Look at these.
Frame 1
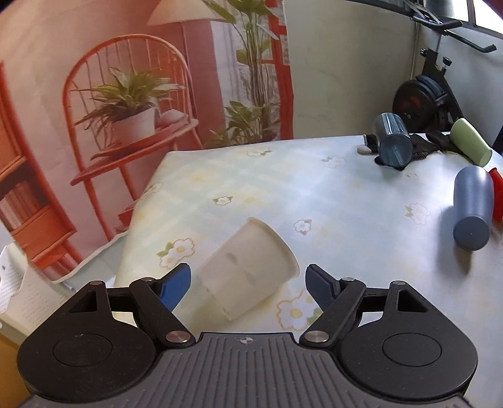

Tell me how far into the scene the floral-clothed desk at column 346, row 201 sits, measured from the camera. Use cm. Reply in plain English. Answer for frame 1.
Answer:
The scene depth at the floral-clothed desk at column 346, row 201 is 28.0 cm.
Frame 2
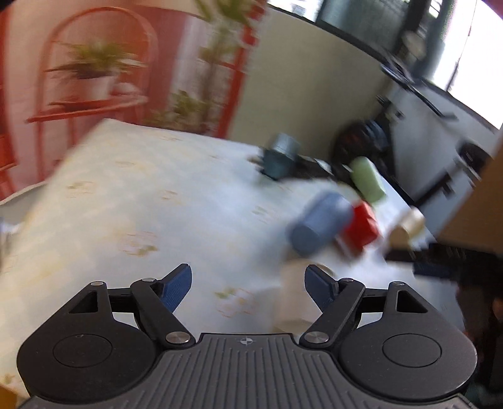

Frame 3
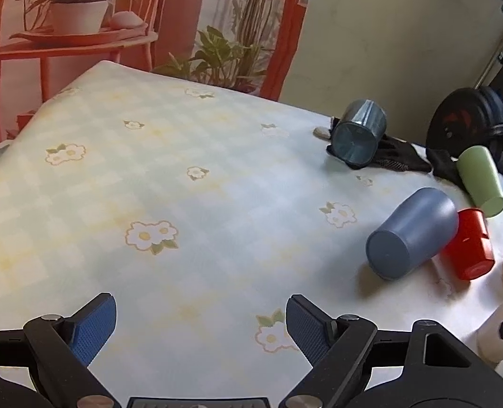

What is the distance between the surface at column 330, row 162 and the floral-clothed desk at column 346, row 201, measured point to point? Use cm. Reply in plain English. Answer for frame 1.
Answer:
Measured in 3D, the distance from the surface at column 330, row 162 to the floral-clothed desk at column 346, row 201 is 10.1 cm.
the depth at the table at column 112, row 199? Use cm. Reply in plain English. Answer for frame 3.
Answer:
The table at column 112, row 199 sits 30.5 cm from the camera.
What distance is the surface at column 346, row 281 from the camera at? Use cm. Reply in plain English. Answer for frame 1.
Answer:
The z-distance from the camera to the surface at column 346, row 281 is 9.9 cm.
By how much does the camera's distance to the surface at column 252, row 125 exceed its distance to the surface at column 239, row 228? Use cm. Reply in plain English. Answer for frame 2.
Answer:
Along the optical axis, the surface at column 252, row 125 is offset behind the surface at column 239, row 228 by 107.8 cm.
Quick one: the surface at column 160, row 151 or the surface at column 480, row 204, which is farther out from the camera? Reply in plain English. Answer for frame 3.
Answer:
Of the surface at column 480, row 204 and the surface at column 160, row 151, the one sitting further away is the surface at column 480, row 204.
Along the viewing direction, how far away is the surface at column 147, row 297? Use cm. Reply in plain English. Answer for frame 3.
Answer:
From where the picture was taken, the surface at column 147, row 297 is about 24.4 cm away.
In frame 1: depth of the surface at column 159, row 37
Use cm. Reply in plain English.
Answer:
The scene depth at the surface at column 159, row 37 is 50.4 cm.
